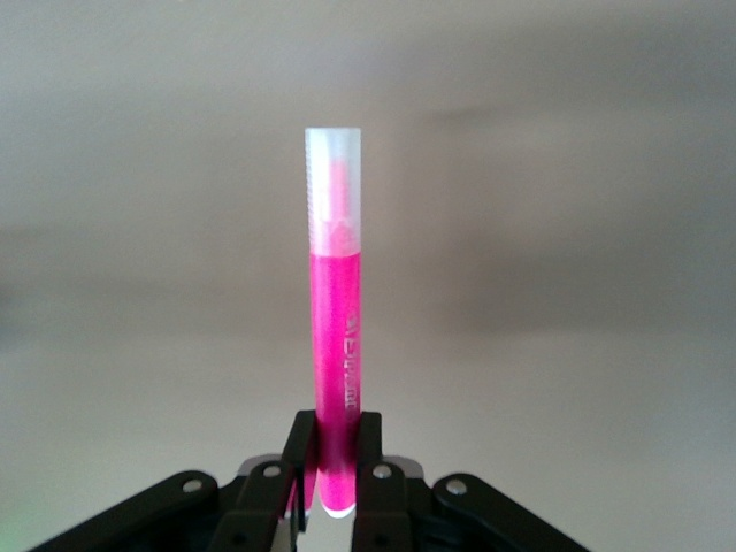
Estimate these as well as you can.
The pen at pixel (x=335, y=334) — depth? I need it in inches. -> Around 5.3 inches.
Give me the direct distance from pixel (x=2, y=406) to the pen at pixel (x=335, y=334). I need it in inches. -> Around 14.3 inches.
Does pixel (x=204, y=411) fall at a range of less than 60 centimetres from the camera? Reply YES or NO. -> YES.
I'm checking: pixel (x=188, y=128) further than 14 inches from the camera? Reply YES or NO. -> NO.
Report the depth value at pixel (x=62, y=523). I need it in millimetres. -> Around 441 millimetres.
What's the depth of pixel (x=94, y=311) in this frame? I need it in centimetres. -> Around 27.9 centimetres.
